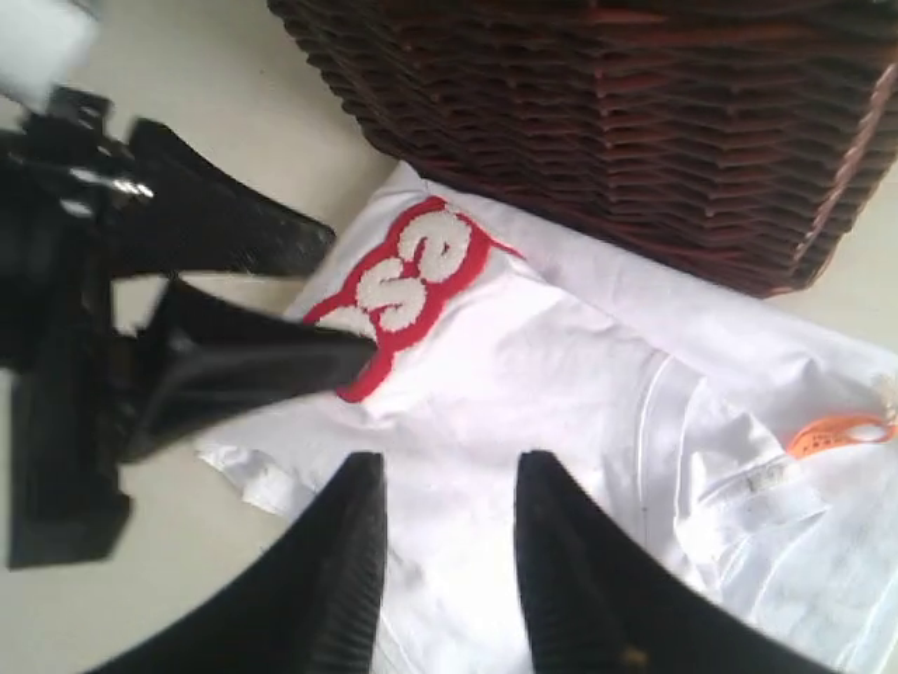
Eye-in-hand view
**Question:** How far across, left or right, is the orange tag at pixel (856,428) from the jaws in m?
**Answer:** right 0.195

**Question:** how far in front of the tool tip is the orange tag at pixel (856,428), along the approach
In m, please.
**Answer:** 0.188

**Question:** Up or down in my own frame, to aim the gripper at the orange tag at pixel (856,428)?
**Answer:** down

